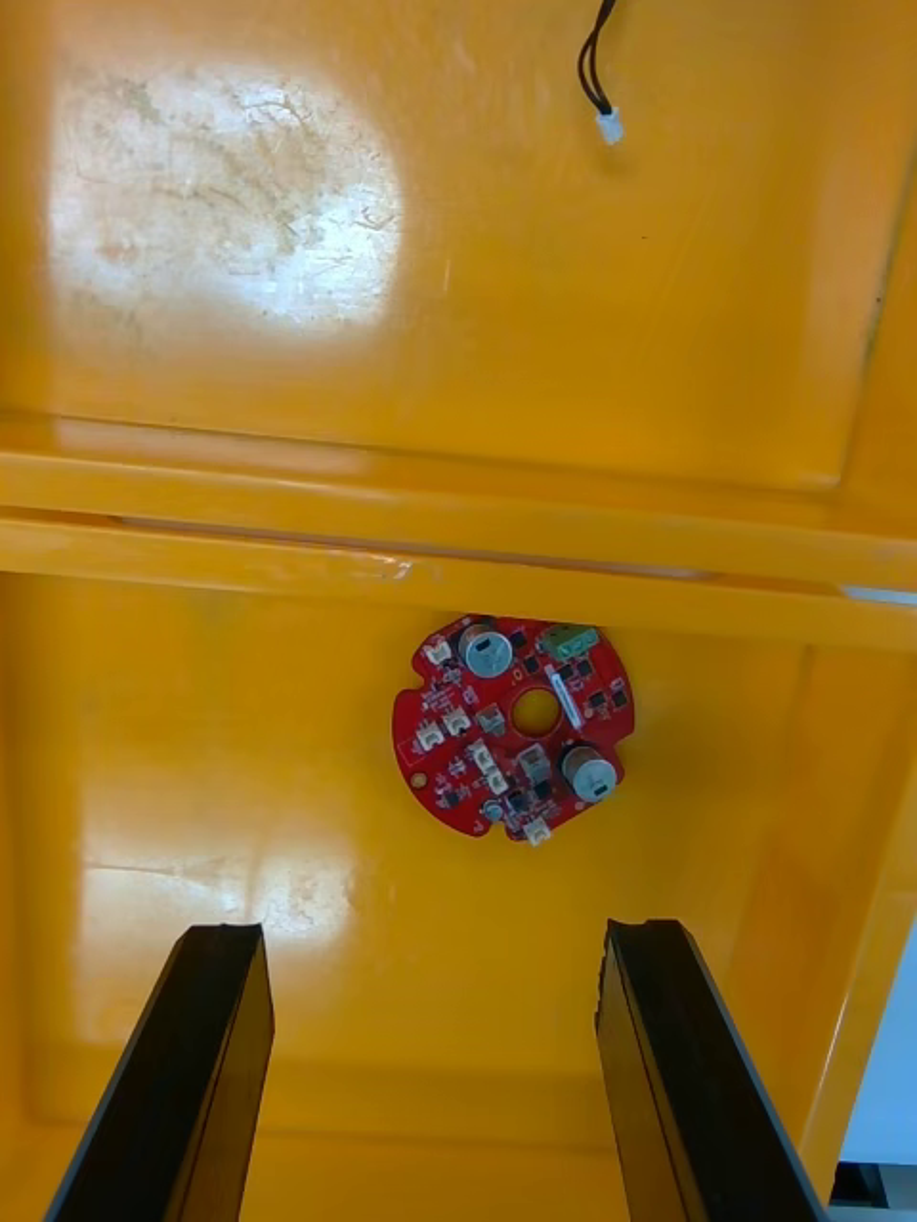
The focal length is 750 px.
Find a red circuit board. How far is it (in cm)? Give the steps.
Location: (438, 736)
Opposite edges: (395, 714), (618, 742)
Apparent size = √((618 − 395)² + (742 − 714)²) = 225 px
Actual size ≈ 8.7 cm
Depth = focal length × actual size ÷ apparent size = 750 × 8.7 ÷ 225 = 29.0 cm
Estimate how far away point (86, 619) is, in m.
0.27
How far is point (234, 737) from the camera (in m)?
0.29
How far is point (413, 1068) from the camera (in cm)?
33.1
